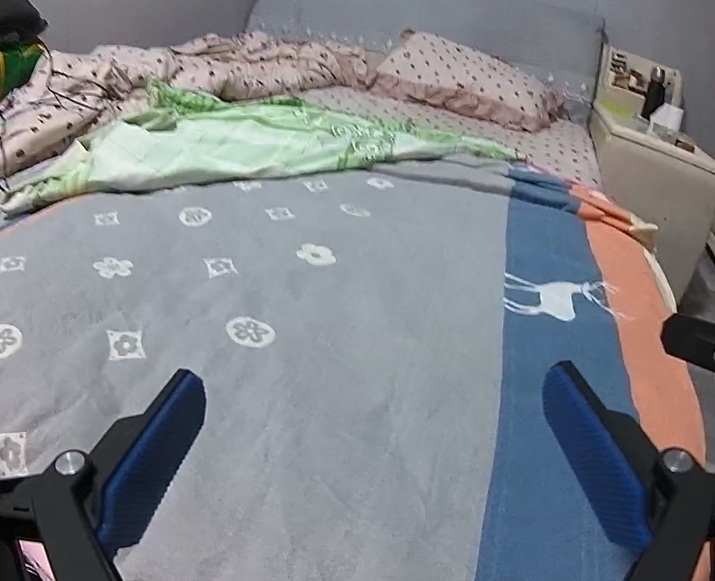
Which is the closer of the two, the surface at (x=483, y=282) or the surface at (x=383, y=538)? surface at (x=383, y=538)
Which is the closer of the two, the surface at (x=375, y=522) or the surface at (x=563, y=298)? surface at (x=375, y=522)
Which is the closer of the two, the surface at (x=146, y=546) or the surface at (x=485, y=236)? surface at (x=146, y=546)
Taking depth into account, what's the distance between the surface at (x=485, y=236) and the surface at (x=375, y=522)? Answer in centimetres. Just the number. 44.8
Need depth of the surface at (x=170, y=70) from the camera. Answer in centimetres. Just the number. 122.6
